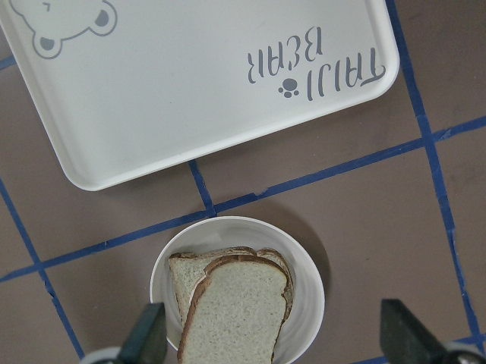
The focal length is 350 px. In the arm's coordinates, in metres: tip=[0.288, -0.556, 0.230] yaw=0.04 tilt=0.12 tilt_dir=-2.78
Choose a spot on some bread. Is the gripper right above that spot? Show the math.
Bread: pixel (238, 303)
Where the gripper would land: (280, 201)
Gap right in the picture ≈ -0.045 m
Gap up in the picture ≈ -0.105 m
Picture right, in the arm's axes = (cos(yaw), sin(yaw)) = (cos(0.04), sin(0.04)) = (0.999, 0.040)
Picture up, in the arm's axes = (-sin(yaw), cos(yaw)) = (-0.040, 0.999)
Move = gap right * picture right + gap up * picture up = -0.045 * (0.999, 0.040) + (-0.105) * (-0.040, 0.999) = (-0.041, -0.107) m
Goal = tip + move = (0.288, -0.556) + (-0.041, -0.107) = (0.247, -0.663) m
Distance to move = sqrt((-0.041)^2 + (-0.107)^2) = 0.115 m
Lined up (within 0.02 m)? 0.115 >= 0.02, so no
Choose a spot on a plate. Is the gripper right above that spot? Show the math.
Plate: pixel (218, 233)
Where the gripper would land: (280, 201)
Gap right in the picture ≈ -0.071 m
Gap up in the picture ≈ -0.036 m
Picture right, in the arm's axes = (cos(yaw), sin(yaw)) = (cos(0.04), sin(0.04)) = (0.999, 0.040)
Picture up, in the arm's axes = (-sin(yaw), cos(yaw)) = (-0.040, 0.999)
Move = gap right * picture right + gap up * picture up = -0.071 * (0.999, 0.040) + (-0.036) * (-0.040, 0.999) = (-0.069, -0.039) m
Goal = tip + move = (0.288, -0.556) + (-0.069, -0.039) = (0.219, -0.595) m
Distance to move = sqrt((-0.069)^2 + (-0.039)^2) = 0.079 m
Lined up (within 0.02 m)? 0.079 >= 0.02, so no
